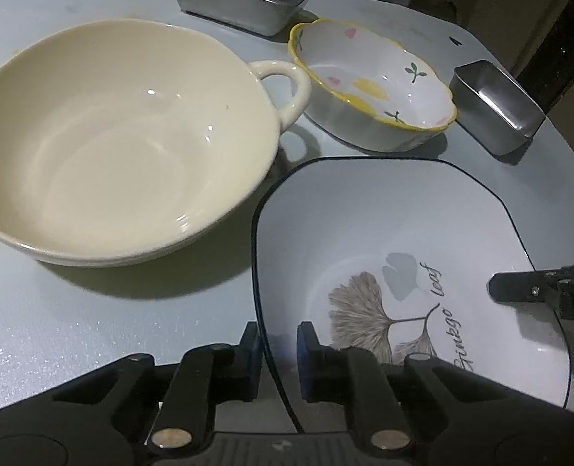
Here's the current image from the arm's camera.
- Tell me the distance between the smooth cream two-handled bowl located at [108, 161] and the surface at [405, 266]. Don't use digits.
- nineteen centimetres
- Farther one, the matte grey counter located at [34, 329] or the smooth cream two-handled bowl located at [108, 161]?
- the smooth cream two-handled bowl
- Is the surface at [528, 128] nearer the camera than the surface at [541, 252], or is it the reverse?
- the surface at [541, 252]
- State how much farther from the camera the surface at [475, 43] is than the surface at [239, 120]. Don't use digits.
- thirty-four centimetres
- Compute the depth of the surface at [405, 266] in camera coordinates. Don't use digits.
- twenty-one centimetres
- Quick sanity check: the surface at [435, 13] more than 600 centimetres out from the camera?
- no
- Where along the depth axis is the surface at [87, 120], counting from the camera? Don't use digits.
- twenty-one centimetres
